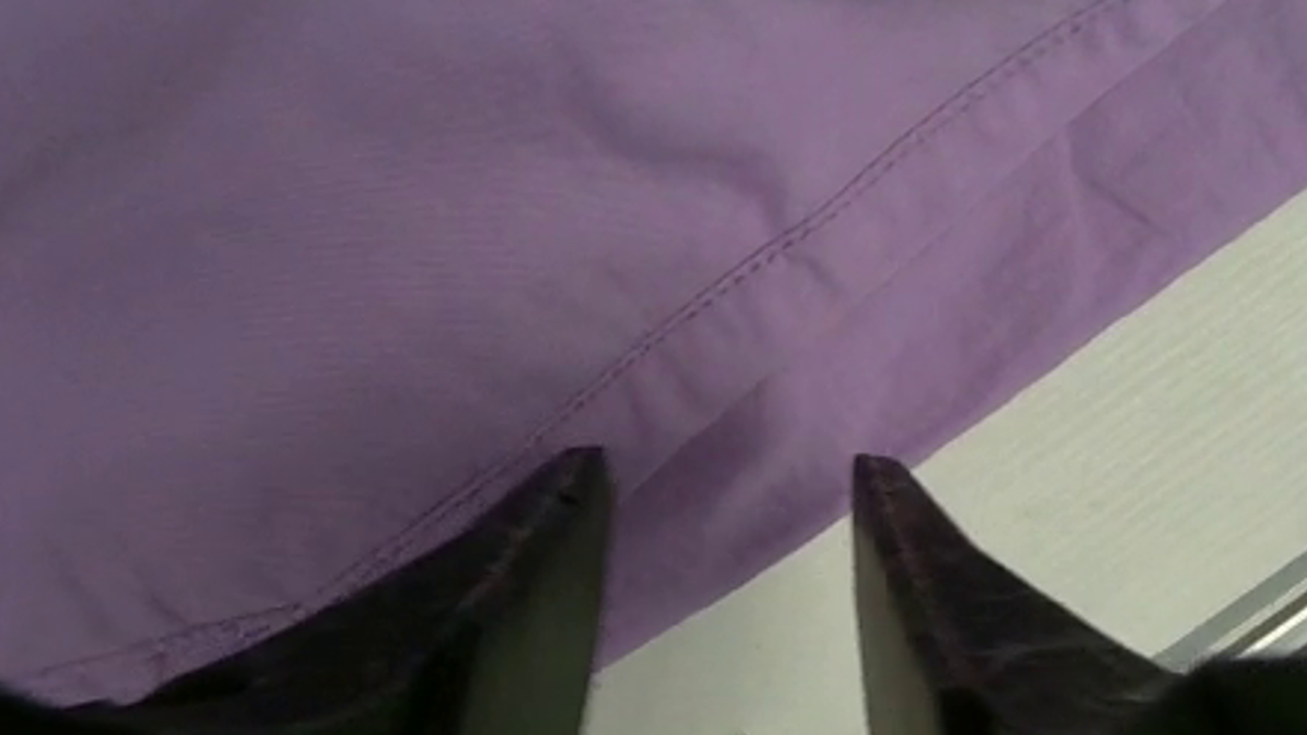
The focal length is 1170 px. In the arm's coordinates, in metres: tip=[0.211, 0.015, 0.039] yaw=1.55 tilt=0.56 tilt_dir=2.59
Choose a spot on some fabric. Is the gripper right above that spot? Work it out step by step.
Fabric: at (419, 60)
Spot straight below the gripper: (696, 427)
Error right in the picture ≈ -0.032 m
Error up in the picture ≈ 0.052 m
Picture right, in the arm's axes = (cos(yaw), sin(yaw)) = (cos(1.55), sin(1.55)) = (0.021, 1.000)
Picture up, in the arm's axes = (-sin(yaw), cos(yaw)) = (-1.000, 0.021)
Move = error right × picture right + error up × picture up = -0.032 × (0.021, 1.000) + 0.052 × (-1.000, 0.021) = (-0.053, -0.031) m
Target = tip + move = (0.211, 0.015) + (-0.053, -0.031) = (0.158, -0.016) m
Length of the move = √((-0.053)² + (-0.031)²) = 0.061 m
Lined up (within 0.02 m)? 0.061 ≥ 0.02, so no
